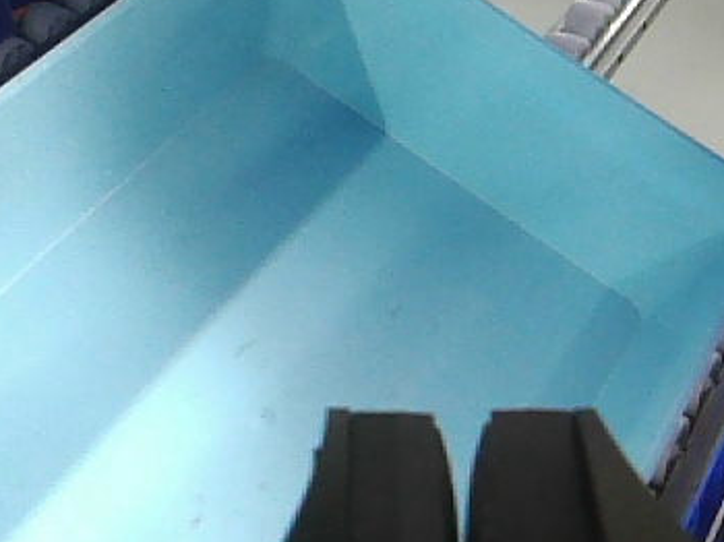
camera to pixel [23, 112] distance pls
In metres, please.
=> 0.372 m.
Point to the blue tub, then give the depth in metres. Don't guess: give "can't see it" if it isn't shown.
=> [189, 300], 0.413 m
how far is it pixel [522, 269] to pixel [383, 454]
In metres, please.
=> 0.345 m.
